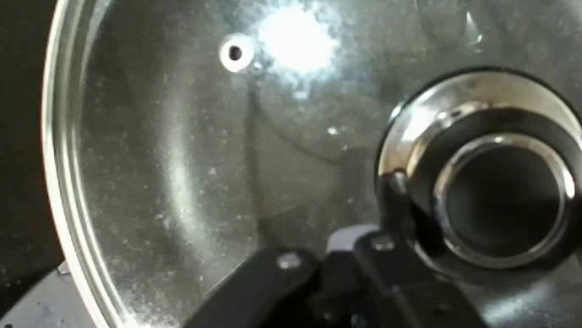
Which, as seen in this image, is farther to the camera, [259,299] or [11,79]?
[11,79]

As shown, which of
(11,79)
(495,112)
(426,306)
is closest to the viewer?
(426,306)

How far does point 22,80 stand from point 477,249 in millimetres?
264

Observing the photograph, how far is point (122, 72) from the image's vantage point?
0.23m

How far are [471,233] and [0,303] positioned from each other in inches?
11.68

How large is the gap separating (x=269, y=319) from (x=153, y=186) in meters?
0.14

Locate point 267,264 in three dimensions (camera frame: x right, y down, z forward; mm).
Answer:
(-4, 19, 118)

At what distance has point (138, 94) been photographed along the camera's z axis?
0.774 ft

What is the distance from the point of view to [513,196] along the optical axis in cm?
15.4

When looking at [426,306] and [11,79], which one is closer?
[426,306]

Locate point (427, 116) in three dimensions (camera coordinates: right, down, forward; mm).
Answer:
(37, -13, 165)

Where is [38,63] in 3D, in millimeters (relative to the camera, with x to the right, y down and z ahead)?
(-125, -51, 335)

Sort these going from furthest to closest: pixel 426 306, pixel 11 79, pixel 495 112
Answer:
1. pixel 11 79
2. pixel 495 112
3. pixel 426 306

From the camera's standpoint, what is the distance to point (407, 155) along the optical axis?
169 millimetres

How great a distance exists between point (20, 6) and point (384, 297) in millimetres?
288

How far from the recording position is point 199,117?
0.25 m

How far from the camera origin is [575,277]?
215 mm

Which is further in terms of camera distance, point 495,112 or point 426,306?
point 495,112

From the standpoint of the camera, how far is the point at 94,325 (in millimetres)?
226

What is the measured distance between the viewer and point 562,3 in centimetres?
24.1

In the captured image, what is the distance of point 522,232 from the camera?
0.507 feet

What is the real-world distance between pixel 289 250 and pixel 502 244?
0.213 feet

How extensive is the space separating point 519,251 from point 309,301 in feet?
0.23
